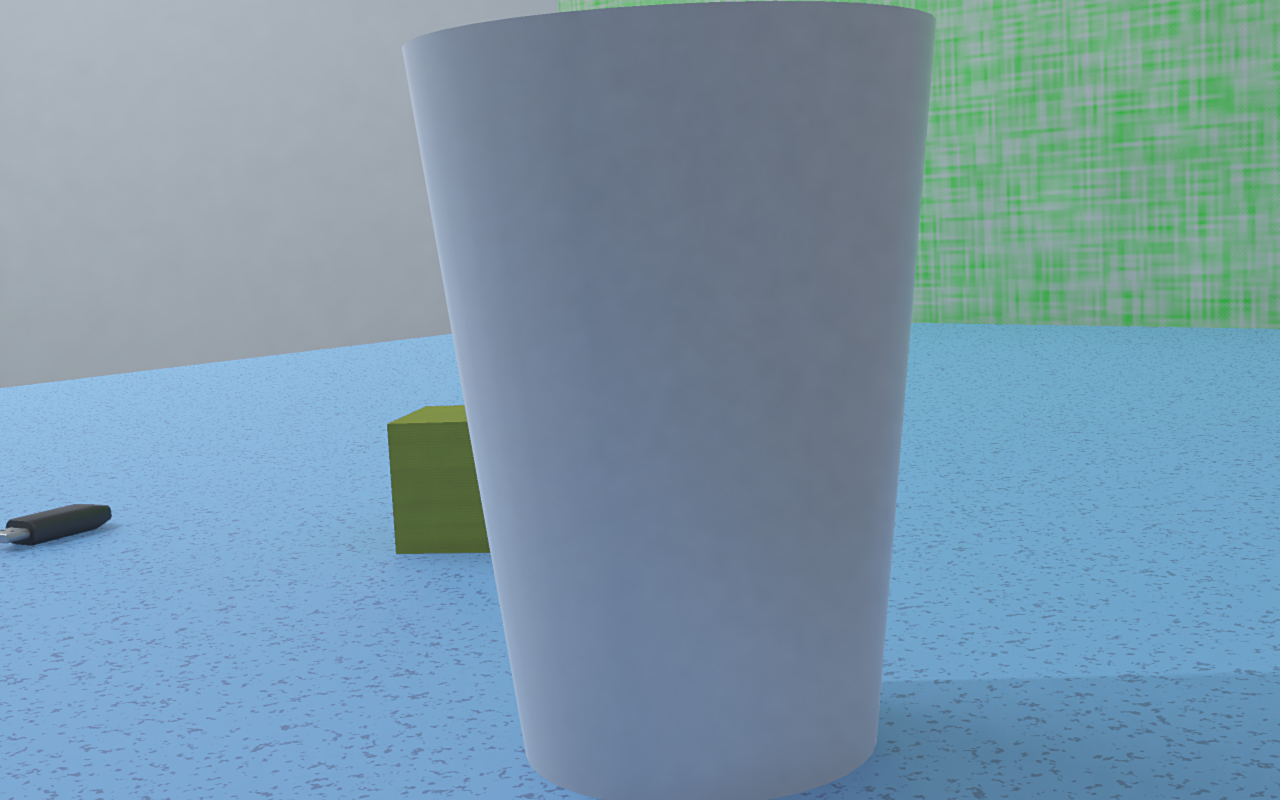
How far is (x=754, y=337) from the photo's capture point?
192mm

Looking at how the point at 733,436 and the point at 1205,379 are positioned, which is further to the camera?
the point at 1205,379

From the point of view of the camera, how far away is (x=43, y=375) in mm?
2884

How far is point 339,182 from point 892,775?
9.027 ft

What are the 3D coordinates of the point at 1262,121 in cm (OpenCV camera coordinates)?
(32.5, -14.5, 80.4)

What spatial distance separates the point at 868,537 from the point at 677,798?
4.3 cm

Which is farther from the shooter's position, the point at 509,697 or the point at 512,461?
the point at 509,697

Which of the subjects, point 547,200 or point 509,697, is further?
point 509,697

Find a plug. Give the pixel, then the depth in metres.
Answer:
[55, 524], 0.406 metres

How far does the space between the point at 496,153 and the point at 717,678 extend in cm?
7.3

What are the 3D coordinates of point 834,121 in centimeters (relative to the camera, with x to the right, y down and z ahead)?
(2.4, -3.4, 19.0)

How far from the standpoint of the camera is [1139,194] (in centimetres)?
85.4

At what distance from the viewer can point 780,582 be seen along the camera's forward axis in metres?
0.200

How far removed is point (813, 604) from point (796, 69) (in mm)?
69

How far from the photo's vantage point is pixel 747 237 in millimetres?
189

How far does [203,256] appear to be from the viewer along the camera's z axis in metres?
2.868

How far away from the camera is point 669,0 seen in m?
1.068

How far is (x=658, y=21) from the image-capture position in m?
0.182
